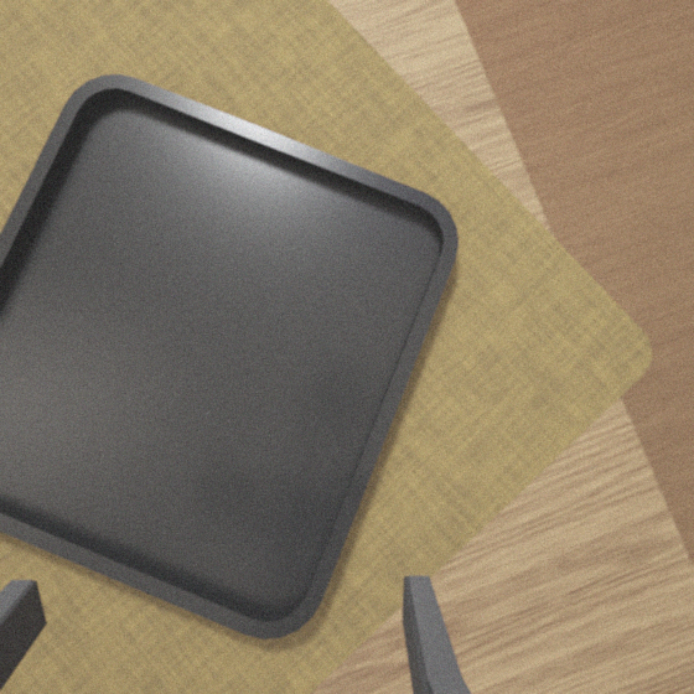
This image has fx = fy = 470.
<question>what is distance of the tray at x=205, y=350 to the camera</question>
<answer>approximately 0.235 m</answer>
<question>Pixel x=591, y=210 is how far from the camera?</question>
<answer>approximately 1.145 m</answer>
<question>Going by depth from the camera, is pixel x=506, y=32 the nearer one relative to pixel x=112, y=181?</question>
<answer>nope</answer>
<question>Not the pixel distance, the real one: how far is pixel x=591, y=210 from the tray at x=205, y=350?</question>
<answer>approximately 1.173 m</answer>
<question>Checking: how far is pixel x=595, y=372 from my camera right now?</question>
<answer>approximately 0.240 m</answer>
